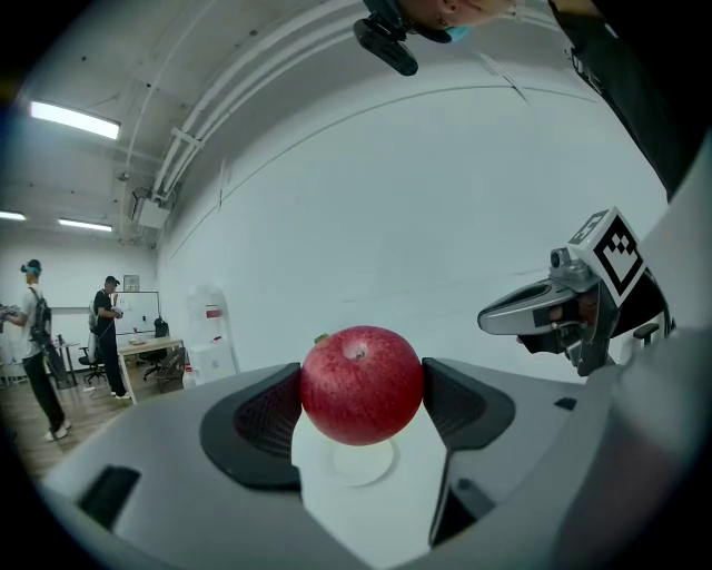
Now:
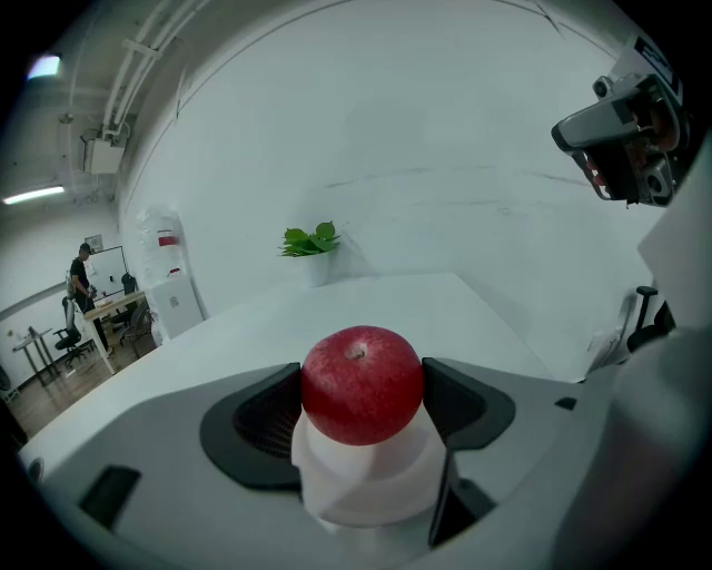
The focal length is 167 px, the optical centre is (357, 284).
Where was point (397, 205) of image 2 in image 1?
[394, 318]
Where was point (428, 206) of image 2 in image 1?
[416, 318]
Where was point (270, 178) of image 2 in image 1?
[303, 289]
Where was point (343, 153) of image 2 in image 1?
[354, 277]
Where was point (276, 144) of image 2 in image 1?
[306, 262]
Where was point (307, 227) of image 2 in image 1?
[330, 329]
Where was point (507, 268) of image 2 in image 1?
[484, 358]
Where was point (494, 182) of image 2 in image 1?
[468, 293]
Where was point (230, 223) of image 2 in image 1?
[271, 314]
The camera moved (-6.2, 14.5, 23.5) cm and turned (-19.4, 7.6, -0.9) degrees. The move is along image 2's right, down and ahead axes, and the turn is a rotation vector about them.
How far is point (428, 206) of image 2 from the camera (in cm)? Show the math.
Match in image 1: (416, 318)
Lens distortion: too large to triangulate
Depth ≈ 45.0 cm
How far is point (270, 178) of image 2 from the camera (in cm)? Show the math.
Match in image 1: (303, 289)
Lens distortion: too large to triangulate
Depth ≈ 53.8 cm
